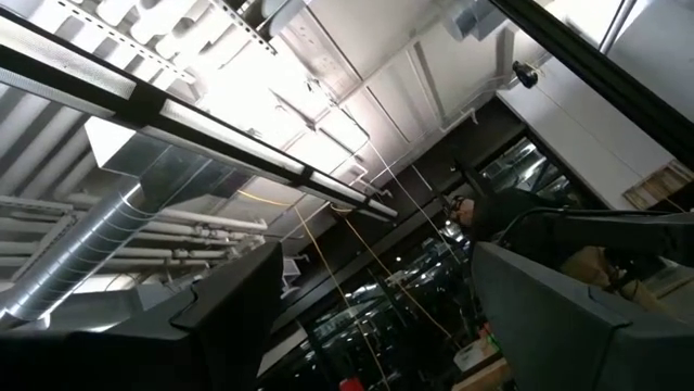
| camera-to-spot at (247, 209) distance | 3.76 meters |
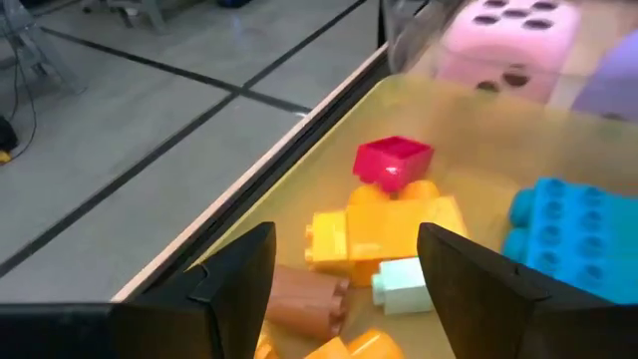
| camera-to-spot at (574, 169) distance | 0.19 meters |
